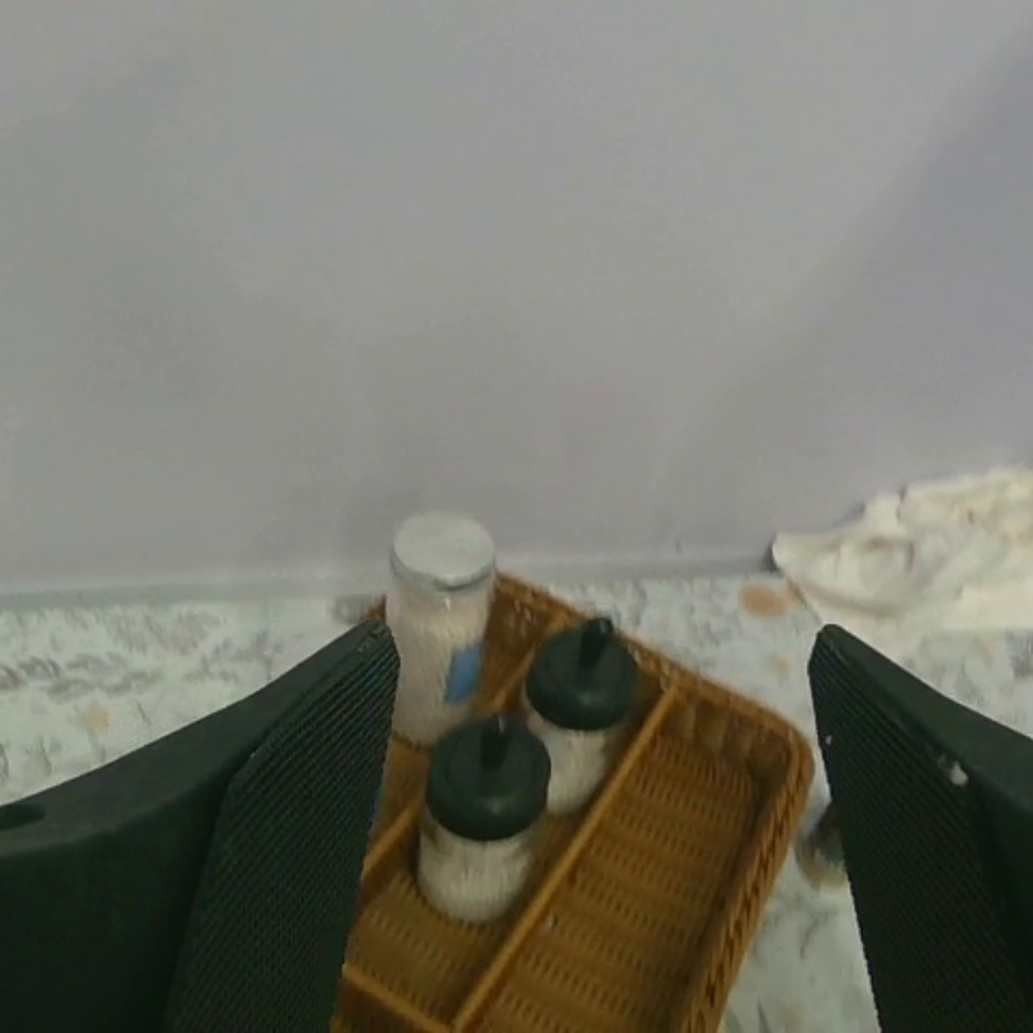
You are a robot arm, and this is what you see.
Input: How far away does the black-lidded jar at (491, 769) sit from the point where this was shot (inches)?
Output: 18.0 in.
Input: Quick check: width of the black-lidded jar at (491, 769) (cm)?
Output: 5.3 cm.
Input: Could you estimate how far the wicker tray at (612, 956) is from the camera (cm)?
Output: 51.6 cm.
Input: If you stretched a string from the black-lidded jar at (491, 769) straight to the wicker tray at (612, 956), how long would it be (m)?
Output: 0.146 m.
